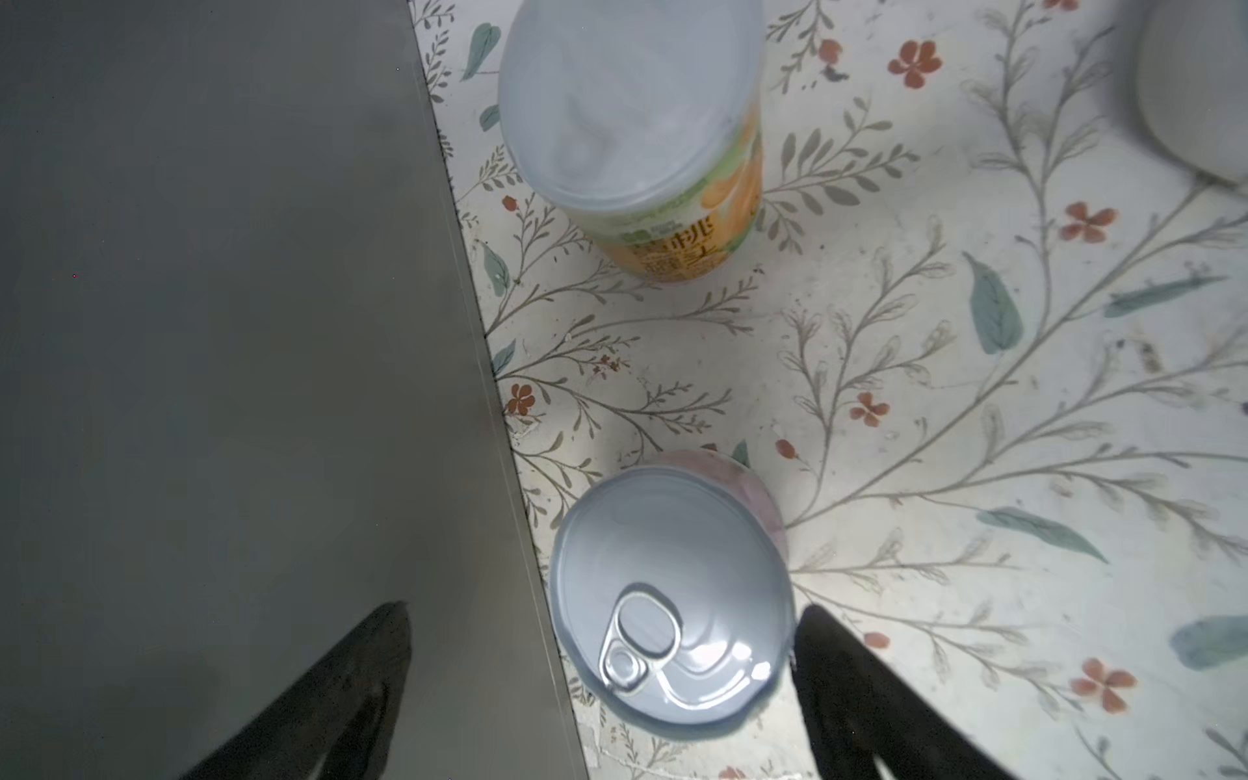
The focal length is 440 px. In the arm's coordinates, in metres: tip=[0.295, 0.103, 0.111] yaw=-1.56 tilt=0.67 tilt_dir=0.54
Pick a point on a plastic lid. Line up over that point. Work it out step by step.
Plastic lid: pixel (626, 79)
Spot straight below the gripper: (648, 570)
Error right in the image ≈ 0.003 m
Error up in the image ≈ 0.127 m
Image right, in the arm's axes = (cos(yaw), sin(yaw)) = (cos(-1.56), sin(-1.56)) = (0.011, -1.000)
Image up, in the arm's axes = (-sin(yaw), cos(yaw)) = (1.000, 0.011)
Move = error right · image right + error up · image up = 0.003 · (0.011, -1.000) + 0.127 · (1.000, 0.011) = (0.127, -0.002) m
Target = tip + move = (0.295, 0.103) + (0.127, -0.002) = (0.422, 0.101) m
Distance to move = √(0.127² + (-0.002)²) = 0.127 m
Lined up already (within 0.02 m)? 0.127 ≥ 0.02, so no
